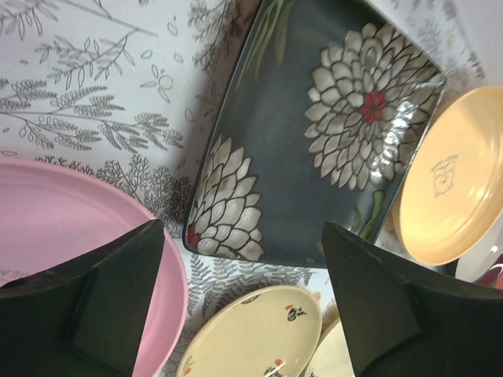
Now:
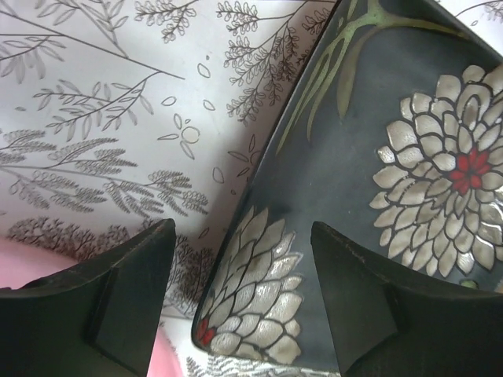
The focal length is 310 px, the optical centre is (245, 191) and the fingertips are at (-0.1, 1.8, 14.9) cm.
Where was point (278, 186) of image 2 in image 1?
[237, 121]
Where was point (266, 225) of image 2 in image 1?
[230, 151]
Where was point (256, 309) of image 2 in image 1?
[228, 221]
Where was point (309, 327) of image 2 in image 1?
[267, 233]
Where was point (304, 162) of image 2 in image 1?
[255, 101]
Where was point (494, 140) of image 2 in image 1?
[388, 82]
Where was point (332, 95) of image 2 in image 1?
[271, 48]
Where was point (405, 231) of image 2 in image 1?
[331, 155]
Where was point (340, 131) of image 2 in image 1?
[279, 77]
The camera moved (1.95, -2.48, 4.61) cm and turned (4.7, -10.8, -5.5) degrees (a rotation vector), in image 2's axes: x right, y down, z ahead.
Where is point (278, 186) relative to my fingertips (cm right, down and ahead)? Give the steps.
Match in image 1: (237, 121)
Lens distortion: small
Corrected for the turn = (237, 121) rotated by (-4.7, 10.8, 5.5) degrees = (301, 149)
Disparity in y = 149 − 186 = -37 px
Pixels from centre = 149 − 191 = -42 px
Depth = (focal length × move down − pixels from centre × move ahead) / disparity = (310 × (-2.48) − (-42) × 4.61) / (-37) = (-768.8 − (-193.62)) / (-37) = -575.18 / (-37) = 15.5 cm
Right of the camera = (x − centre x) × depth / focal length = (278 − 245) × 15.5 / 310 = 1.6 cm
Down from the camera = (y − centre y) × depth / focal length = (186 − 191) × 15.5 / 310 = -0.2 cm
Offset = (right, down, depth) − fingertips = (1.6, -0.2, 15.5) − (-0.1, 1.8, 14.9) = (1.7, -2.0, 0.6) cm
If I closed now, would that point be between the fingertips? no
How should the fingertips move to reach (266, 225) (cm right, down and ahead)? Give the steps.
Match in image 1: (230, 151)
Lens distortion: small
Corrected for the turn = (230, 151) rotated by (-4.7, 10.8, 5.5) degrees = (291, 178)
Disparity in y = 178 − 225 = -47 px
Pixels from centre = 178 − 191 = -13 px
Depth = (focal length × move down − pixels from centre × move ahead) / disparity = (310 × (-2.48) − (-13) × 4.61) / (-47) = (-768.8 − (-59.93)) / (-47) = -708.87 / (-47) = 15.1 cm
Right of the camera = (x − centre x) × depth / focal length = (266 − 245) × 15.1 / 310 = 1.0 cm
Down from the camera = (y − centre y) × depth / focal length = (225 − 191) × 15.1 / 310 = 1.7 cm
Offset = (right, down, depth) − fingertips = (1.0, 1.7, 15.1) − (-0.1, 1.8, 14.9) = (1.1, -0.1, 0.2) cm
If I closed now, would that point be between the fingertips? yes
